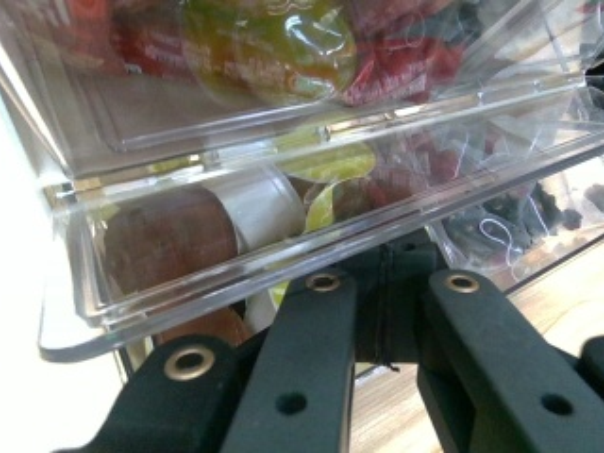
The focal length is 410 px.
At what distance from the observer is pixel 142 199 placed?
162mm

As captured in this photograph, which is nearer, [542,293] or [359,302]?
[359,302]

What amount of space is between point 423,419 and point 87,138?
198mm

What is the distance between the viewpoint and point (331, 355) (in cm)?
6.0

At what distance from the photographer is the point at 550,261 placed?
0.633ft

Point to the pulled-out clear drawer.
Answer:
(225, 278)

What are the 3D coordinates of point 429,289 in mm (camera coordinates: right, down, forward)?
(24, 12, 76)

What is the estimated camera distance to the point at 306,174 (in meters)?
0.174

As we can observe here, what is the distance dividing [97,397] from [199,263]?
9.7 cm

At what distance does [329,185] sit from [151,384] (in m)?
0.123

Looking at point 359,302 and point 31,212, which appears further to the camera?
point 31,212

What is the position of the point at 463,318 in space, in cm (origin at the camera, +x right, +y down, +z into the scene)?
(2.7, 1.5, 6.6)

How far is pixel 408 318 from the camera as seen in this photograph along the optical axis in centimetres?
8.6

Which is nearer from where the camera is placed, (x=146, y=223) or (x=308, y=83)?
(x=308, y=83)

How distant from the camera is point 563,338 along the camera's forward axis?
25.0cm

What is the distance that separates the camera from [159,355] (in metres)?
0.064

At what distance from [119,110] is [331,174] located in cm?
8.1

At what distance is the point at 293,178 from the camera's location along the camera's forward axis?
17.4 cm
